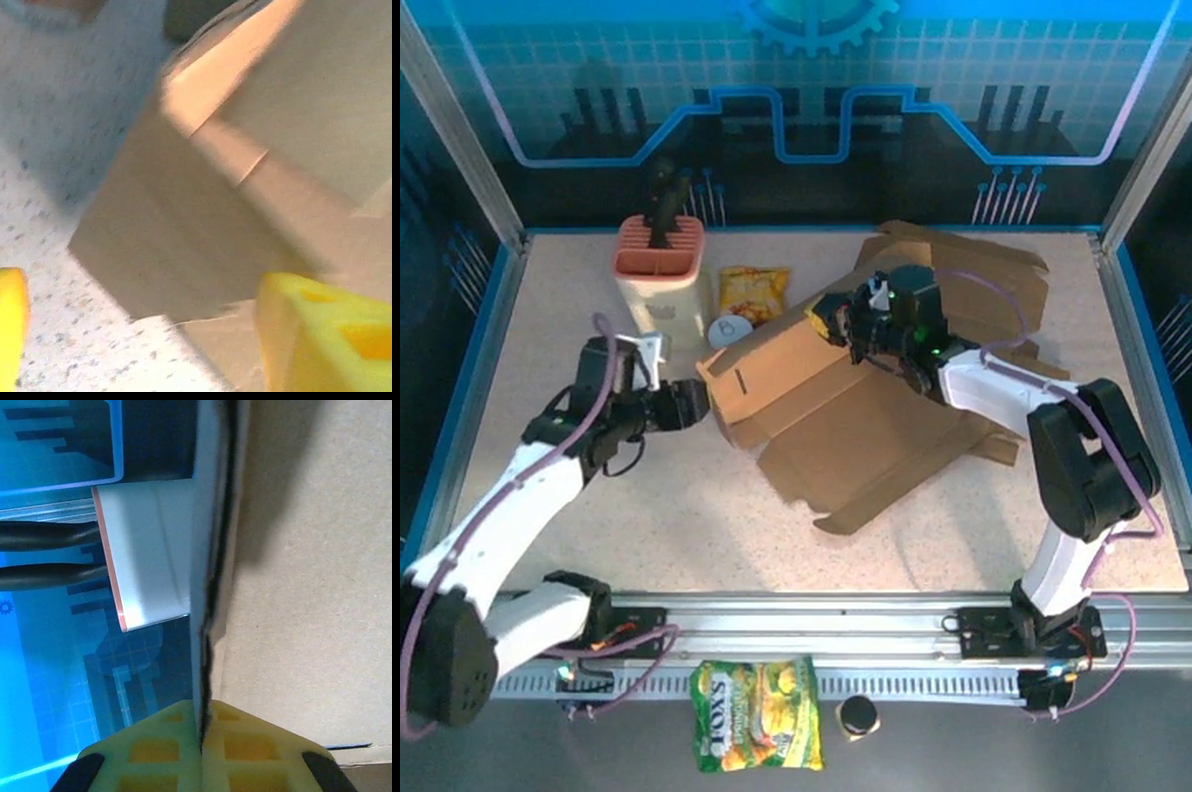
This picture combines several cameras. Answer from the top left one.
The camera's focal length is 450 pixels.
Operator: What horizontal-and-vertical displacement aligns the gripper with the plain brown cardboard box at [319, 120]? Reply in plain English.
Robot: Jog 3.9 cm to the right and 3.0 cm up.
